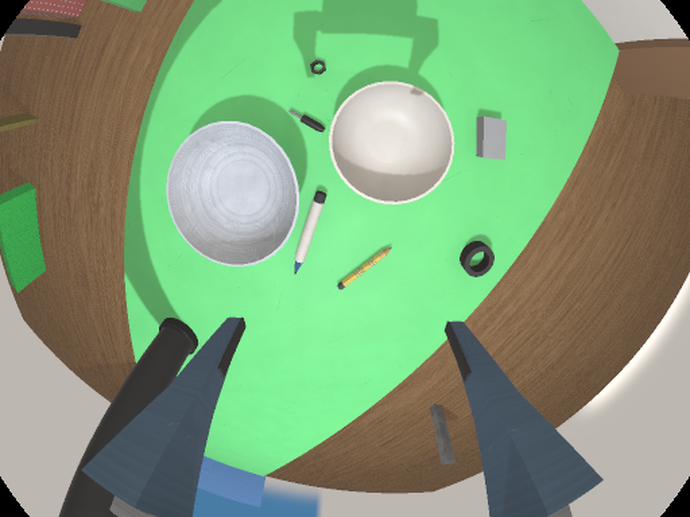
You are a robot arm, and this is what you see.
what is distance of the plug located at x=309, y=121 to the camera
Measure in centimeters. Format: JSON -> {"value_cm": 25.5}
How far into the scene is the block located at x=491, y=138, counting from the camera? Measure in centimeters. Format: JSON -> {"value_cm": 24.5}
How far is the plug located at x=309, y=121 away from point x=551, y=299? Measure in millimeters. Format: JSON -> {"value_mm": 1608}
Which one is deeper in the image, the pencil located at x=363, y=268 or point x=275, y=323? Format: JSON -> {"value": "point x=275, y=323"}
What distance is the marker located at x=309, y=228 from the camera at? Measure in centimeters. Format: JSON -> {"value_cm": 31.0}
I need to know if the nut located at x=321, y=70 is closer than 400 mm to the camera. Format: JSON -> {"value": true}
